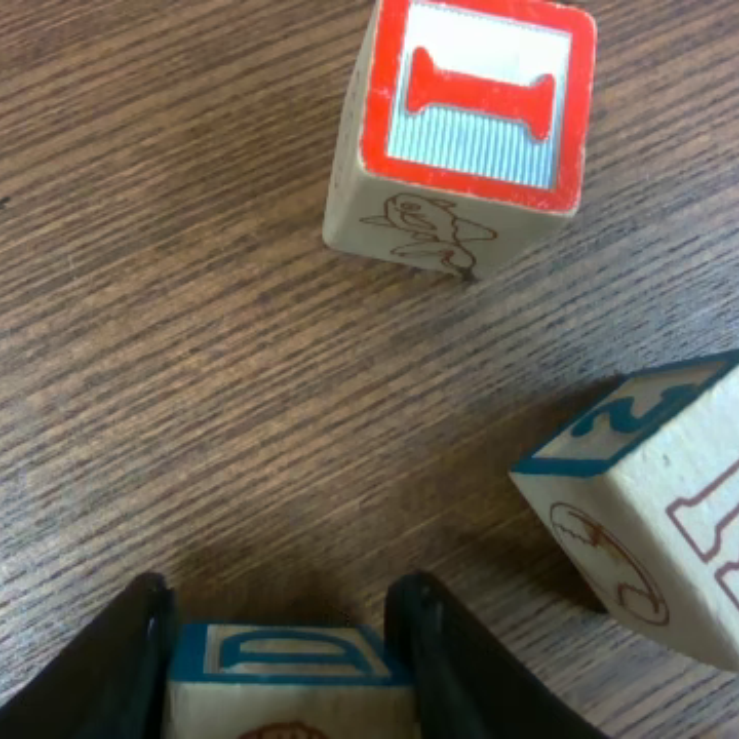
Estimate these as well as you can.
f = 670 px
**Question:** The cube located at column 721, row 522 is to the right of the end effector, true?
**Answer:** Yes

